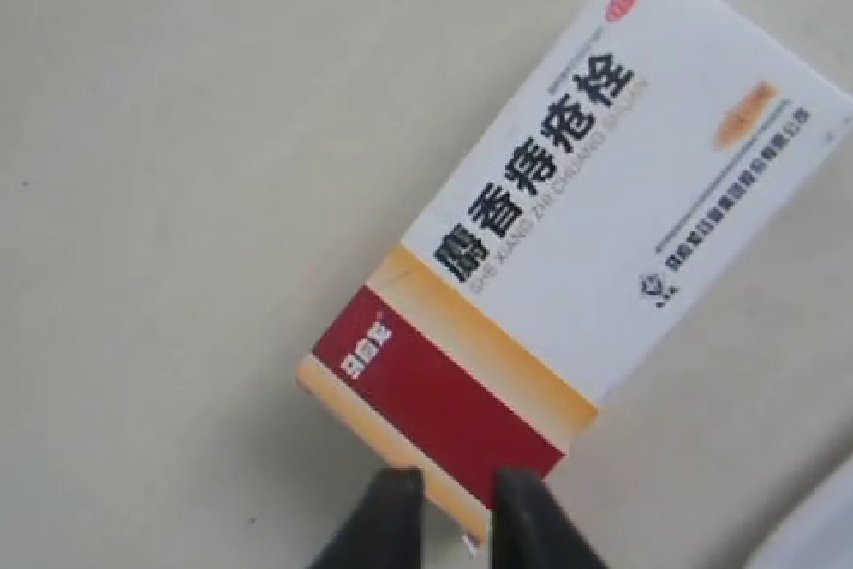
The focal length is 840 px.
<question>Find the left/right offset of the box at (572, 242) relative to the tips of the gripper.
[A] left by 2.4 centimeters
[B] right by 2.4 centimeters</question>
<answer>[B]</answer>
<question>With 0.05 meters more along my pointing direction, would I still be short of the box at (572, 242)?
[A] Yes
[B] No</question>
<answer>[A]</answer>
